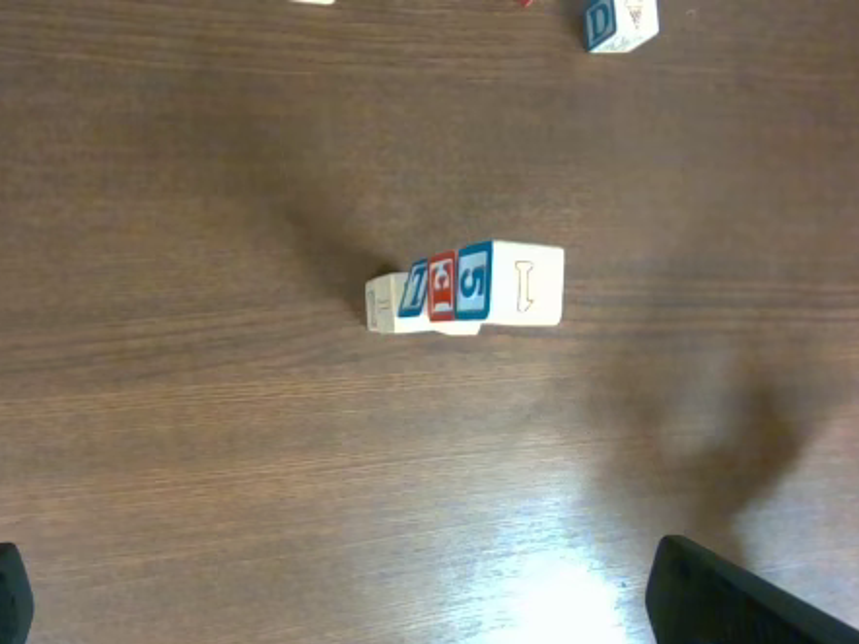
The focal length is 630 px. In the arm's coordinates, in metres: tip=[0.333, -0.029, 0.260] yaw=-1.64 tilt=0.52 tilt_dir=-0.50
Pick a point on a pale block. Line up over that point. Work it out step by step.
Pale block: pixel (620, 35)
Where the gripper would land: (230, 415)
Offset right in the picture ~ 0.232 m
Offset up in the picture ~ 0.234 m
Picture right, in the arm's axes = (cos(yaw), sin(yaw)) = (cos(-1.64), sin(-1.64)) = (-0.069, -0.998)
Picture up, in the arm's axes = (-sin(yaw), cos(yaw)) = (0.998, -0.069)
Move = offset right * picture right + offset up * picture up = 0.232 * (-0.069, -0.998) + 0.234 * (0.998, -0.069) = (0.218, -0.248) m
Target = tip + move = (0.333, -0.029) + (0.218, -0.248) = (0.551, -0.277) m
Length of the move = sqrt(0.218**2 + (-0.248)**2) = 0.330 m
Lined up before moving (within 0.02 m)? 0.330 >= 0.02, so no
